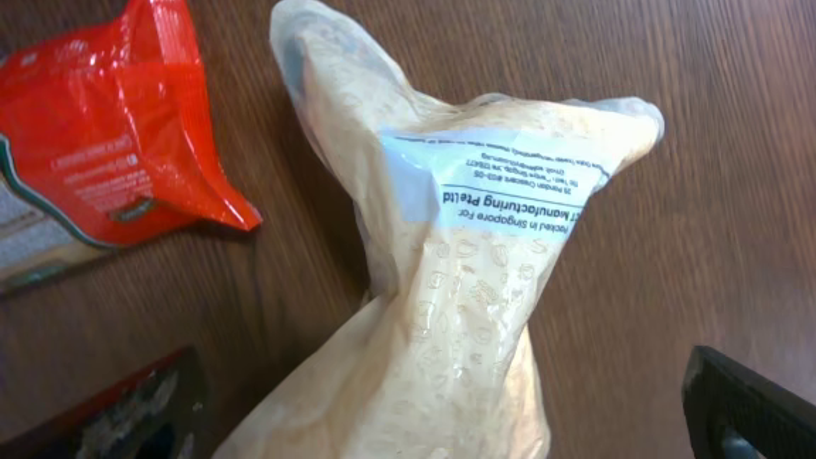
**How far does the TCP still need to travel forward to reach the level of the snack packet at (x=471, y=177)?
Options: 6.4 centimeters | 16.1 centimeters | 4.0 centimeters | 10.1 centimeters**
4.0 centimeters

**gripper axis vs the snack packet at (x=471, y=177): inside 5 centimeters?
Options: No | Yes**
Yes

**In the wrist view, how should the gripper be shifted to sit in line with the red-ended packet at (x=111, y=180)?
Options: 12.1 centimeters to the left and 1.1 centimeters up | 12.1 centimeters to the right and 1.1 centimeters up**
12.1 centimeters to the left and 1.1 centimeters up

